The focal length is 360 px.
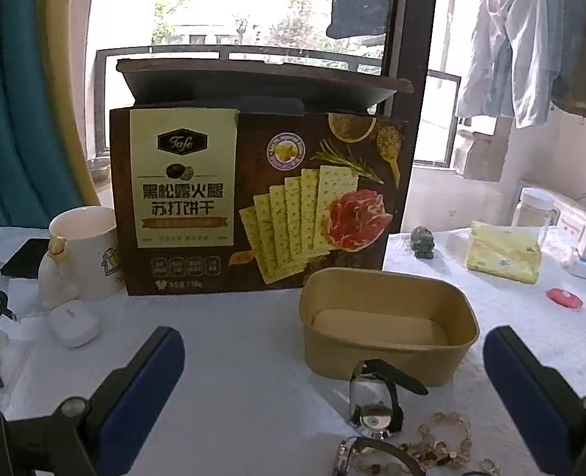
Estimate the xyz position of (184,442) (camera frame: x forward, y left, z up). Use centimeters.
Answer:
(23.2, 8.7, -15.6)

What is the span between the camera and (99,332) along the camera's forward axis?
0.325m

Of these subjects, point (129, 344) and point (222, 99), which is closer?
point (129, 344)

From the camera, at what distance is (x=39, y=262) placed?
40.4cm

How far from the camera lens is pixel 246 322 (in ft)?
1.227

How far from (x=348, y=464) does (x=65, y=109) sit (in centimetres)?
52.6

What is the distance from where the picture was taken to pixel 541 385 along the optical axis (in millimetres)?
66

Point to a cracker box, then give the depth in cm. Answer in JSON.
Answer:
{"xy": [256, 196], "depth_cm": 37.3}

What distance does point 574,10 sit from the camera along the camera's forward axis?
90.0 cm

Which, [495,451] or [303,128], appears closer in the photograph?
[495,451]

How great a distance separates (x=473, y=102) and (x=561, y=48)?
1.741 ft

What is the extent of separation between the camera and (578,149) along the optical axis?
1.710 metres

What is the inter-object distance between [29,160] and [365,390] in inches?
21.53

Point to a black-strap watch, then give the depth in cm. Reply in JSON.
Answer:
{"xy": [376, 396], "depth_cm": 27.0}

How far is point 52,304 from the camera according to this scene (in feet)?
1.030

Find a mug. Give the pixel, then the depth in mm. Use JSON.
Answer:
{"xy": [84, 250], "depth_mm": 345}

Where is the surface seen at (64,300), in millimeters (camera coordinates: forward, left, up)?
(331, 254, -70)

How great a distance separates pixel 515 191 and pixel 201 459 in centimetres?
262.0

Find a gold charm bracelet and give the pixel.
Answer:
(444,436)

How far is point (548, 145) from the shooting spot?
1.974 metres

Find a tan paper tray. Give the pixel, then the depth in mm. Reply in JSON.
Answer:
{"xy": [385, 322], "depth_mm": 373}

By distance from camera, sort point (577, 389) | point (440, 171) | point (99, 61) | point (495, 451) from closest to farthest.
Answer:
point (495, 451), point (577, 389), point (99, 61), point (440, 171)
